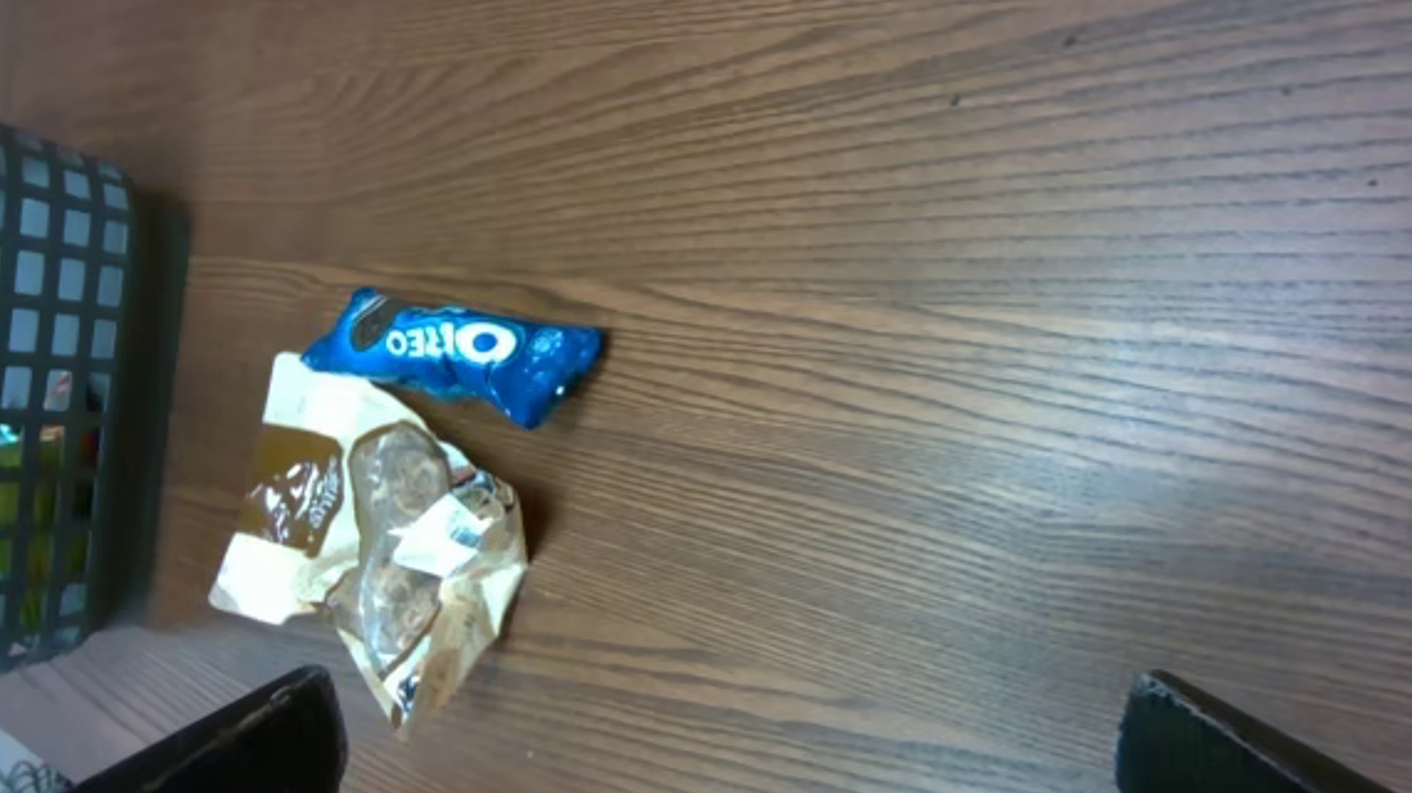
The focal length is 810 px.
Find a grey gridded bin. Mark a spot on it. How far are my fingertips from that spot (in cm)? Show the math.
Where the fingertips would meet: pixel (723, 712), depth ≈ 9.5 cm
Grey gridded bin: pixel (65, 249), depth ≈ 51.9 cm
Ahead = object depth − fingertip depth = 51.9 − 9.5 = 42.4 cm
Right of the fingertips ≈ -43.1 cm
Down from the fingertips ≈ -14.5 cm
Total distance = √(ahead² + right² + down²) = √(42.4² + (-43.1)² + (-14.5)²) = 62.2 cm
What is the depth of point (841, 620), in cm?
33.8
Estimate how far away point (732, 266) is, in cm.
37.2
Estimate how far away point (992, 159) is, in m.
0.317
